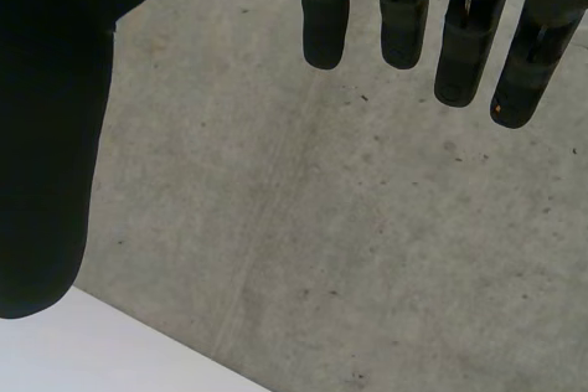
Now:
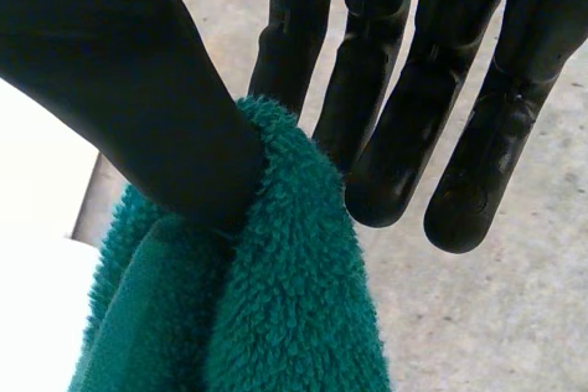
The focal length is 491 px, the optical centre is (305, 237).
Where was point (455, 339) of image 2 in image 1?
[341, 313]
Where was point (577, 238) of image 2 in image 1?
[455, 208]
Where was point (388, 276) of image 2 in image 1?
[274, 250]
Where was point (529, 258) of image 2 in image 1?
[409, 229]
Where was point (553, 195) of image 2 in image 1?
[432, 164]
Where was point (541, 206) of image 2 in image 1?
[421, 176]
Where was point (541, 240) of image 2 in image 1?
[421, 210]
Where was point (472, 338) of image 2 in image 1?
[357, 311]
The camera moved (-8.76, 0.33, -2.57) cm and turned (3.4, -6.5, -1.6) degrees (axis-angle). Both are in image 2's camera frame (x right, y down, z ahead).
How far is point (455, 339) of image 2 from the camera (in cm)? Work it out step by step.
Same point in image 1: (341, 313)
Lens distortion: small
Without the rotation = (341, 313) rotated by (-3.4, 6.5, 1.6) degrees = (396, 346)
Disparity in x = 396 - 455 = -59 px
Pixels from centre = 396 - 305 = 91 px
Depth = (focal length × move right - pixels from centre × move ahead) / disparity = (491 × (-8.76) - 91 × (-2.57)) / (-59) = (-4301.16 - (-233.87)) / (-59) = -4067.29 / (-59) = 68.9 cm
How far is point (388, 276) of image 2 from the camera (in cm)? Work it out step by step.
Same point in image 1: (274, 250)
Lens distortion: small
Without the rotation = (274, 250) rotated by (-3.4, 6.5, 1.6) degrees = (329, 279)
Disparity in x = 329 - 388 = -59 px
Pixels from centre = 329 - 305 = 24 px
Depth = (focal length × move right - pixels from centre × move ahead) / disparity = (491 × (-8.76) - 24 × (-2.57)) / (-59) = (-4301.16 - (-61.68)) / (-59) = -4239.48 / (-59) = 71.9 cm
